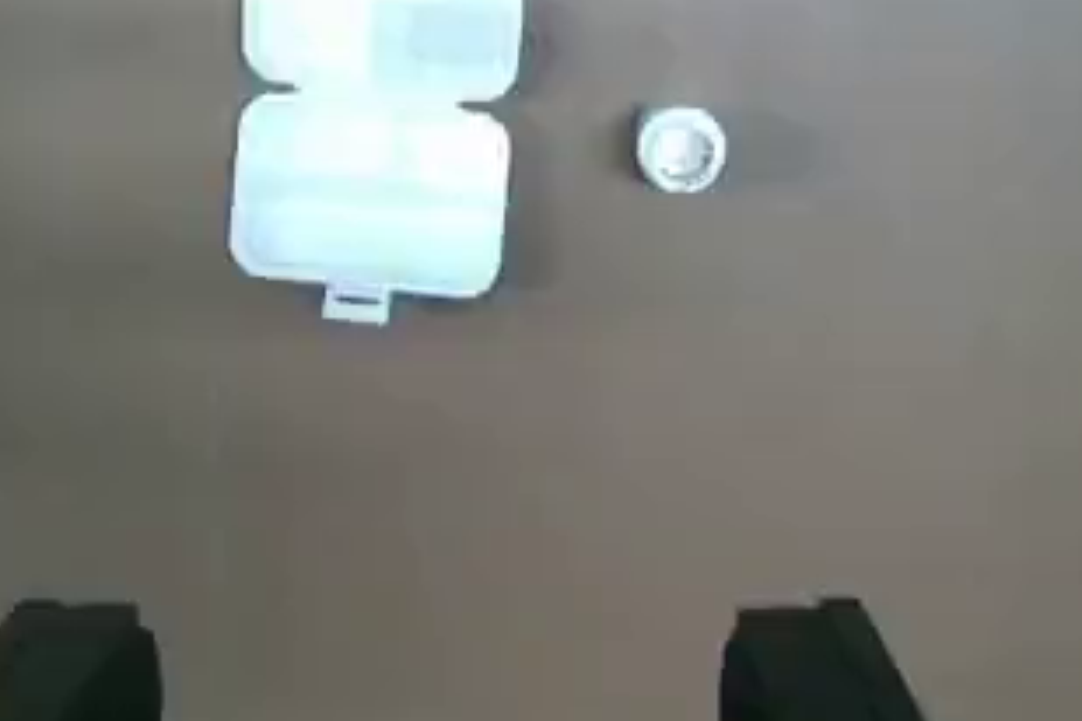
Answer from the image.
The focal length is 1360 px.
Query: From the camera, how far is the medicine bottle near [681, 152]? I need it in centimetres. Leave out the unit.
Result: 52.1
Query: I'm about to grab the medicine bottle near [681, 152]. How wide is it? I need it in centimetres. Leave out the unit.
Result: 3.5
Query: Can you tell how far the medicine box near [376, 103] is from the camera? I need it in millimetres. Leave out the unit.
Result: 543
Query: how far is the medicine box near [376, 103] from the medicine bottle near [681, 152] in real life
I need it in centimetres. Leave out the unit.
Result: 12.3
